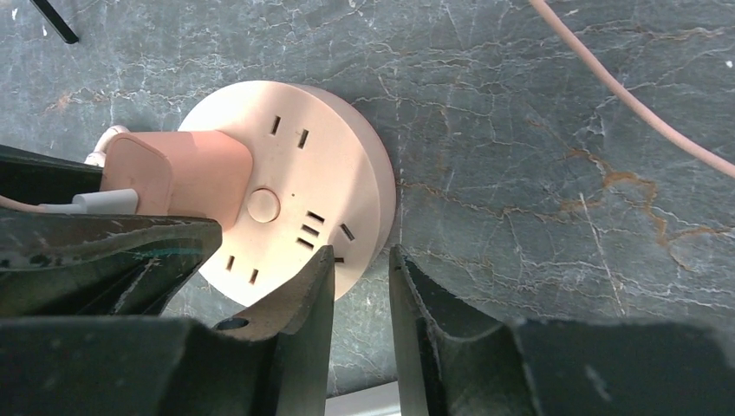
Pixel (59, 229) is at a depth of 7 cm.
Seen from the camera, pixel (489, 78) lies at a depth of 15 cm.
The range from the camera to pixel (438, 203) is 16 cm.
Relative to the camera, pixel (282, 194) sits at a depth of 15 cm.
The range from the camera to pixel (272, 127) is 15 cm.
Measured from the camera, pixel (471, 59) is 15 cm away.
Pixel (489, 78) and pixel (471, 59) are 1 cm apart.
